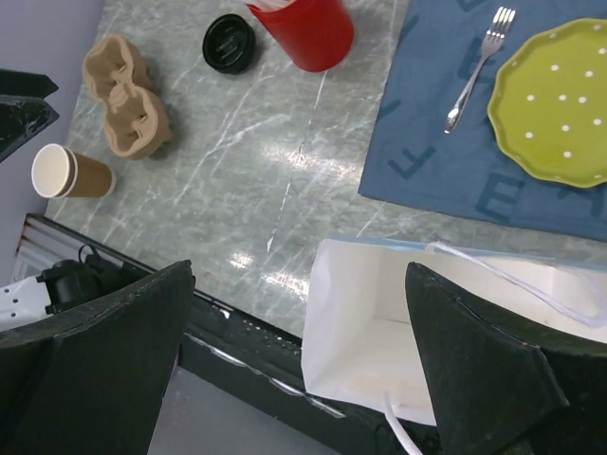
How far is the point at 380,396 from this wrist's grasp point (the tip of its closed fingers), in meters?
0.150

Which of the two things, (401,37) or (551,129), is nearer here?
(551,129)

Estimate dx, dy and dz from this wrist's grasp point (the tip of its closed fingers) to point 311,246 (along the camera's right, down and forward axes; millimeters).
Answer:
(7, 13, 405)

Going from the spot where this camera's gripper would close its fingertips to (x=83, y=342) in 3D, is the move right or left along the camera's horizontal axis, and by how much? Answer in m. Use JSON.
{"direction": "left", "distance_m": 0.045}

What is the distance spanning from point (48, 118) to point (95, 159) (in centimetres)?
56.1

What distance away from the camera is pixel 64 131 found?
765mm

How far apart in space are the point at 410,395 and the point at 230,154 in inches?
18.58

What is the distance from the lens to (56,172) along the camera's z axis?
0.602 meters

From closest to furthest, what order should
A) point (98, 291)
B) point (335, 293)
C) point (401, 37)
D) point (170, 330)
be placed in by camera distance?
1. point (170, 330)
2. point (335, 293)
3. point (401, 37)
4. point (98, 291)

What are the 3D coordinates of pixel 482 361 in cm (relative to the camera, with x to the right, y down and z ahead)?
(3.9, 3.1, 8.4)

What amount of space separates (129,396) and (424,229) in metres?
0.450

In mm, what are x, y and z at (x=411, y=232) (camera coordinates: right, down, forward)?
(137, 10, 506)

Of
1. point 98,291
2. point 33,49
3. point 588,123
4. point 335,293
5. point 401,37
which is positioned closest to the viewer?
point 335,293

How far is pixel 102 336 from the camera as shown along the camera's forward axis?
8.8 centimetres

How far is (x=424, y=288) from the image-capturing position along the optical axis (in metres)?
0.127

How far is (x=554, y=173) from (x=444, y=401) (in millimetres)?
427

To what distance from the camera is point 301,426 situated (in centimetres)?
53.9

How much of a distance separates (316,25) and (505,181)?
0.309m

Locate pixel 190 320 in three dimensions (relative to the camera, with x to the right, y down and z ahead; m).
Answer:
(-0.200, 0.159, 0.618)

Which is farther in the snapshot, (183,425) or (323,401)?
(183,425)

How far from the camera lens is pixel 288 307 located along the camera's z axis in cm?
56.1

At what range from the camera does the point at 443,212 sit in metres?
0.487

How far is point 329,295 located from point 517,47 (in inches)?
16.39

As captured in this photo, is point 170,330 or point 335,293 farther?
point 335,293

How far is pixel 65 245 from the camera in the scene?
727 millimetres

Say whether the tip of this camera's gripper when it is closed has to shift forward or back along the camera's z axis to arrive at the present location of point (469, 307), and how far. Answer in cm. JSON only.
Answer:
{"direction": "back", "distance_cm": 5.2}

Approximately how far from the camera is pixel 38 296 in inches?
20.03
